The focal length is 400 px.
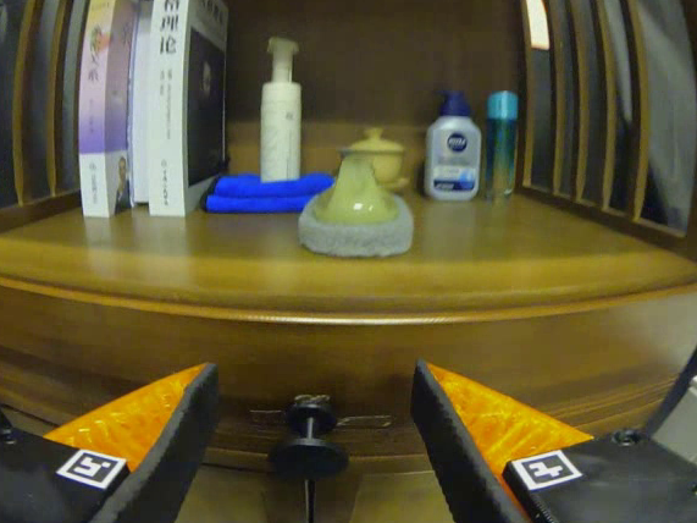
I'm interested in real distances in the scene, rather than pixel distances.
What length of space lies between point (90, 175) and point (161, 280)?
0.619 ft

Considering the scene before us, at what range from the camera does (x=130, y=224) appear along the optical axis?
28.8cm

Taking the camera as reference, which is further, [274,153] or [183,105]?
[274,153]

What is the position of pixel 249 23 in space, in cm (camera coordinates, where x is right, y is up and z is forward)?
(-12.6, 35.0, 42.1)

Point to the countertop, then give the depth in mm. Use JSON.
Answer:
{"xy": [217, 259], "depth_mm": 227}

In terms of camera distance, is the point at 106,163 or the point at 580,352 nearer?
the point at 580,352

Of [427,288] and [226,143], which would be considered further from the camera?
[226,143]

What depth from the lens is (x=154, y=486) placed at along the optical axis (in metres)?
0.073

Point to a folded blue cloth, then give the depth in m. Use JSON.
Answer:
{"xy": [259, 190], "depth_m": 0.345}

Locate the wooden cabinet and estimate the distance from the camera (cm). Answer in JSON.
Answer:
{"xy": [327, 345], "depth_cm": 18.0}

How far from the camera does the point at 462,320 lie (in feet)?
0.593

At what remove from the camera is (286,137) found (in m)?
0.385

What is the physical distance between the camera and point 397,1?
0.419m

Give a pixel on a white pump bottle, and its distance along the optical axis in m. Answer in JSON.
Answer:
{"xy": [281, 113], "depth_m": 0.374}

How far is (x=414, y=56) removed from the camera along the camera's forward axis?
1.470ft

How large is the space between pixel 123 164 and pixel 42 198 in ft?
0.300

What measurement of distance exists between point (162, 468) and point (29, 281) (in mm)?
168

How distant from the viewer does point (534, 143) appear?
0.465 metres

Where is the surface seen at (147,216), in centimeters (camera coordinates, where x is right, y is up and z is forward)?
(-17.5, 4.1, 31.6)

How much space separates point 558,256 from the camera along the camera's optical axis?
0.812 ft

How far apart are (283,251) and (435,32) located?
0.414 meters

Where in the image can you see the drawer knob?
(308, 442)

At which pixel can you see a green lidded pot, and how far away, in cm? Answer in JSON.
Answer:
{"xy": [355, 196], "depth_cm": 24.7}
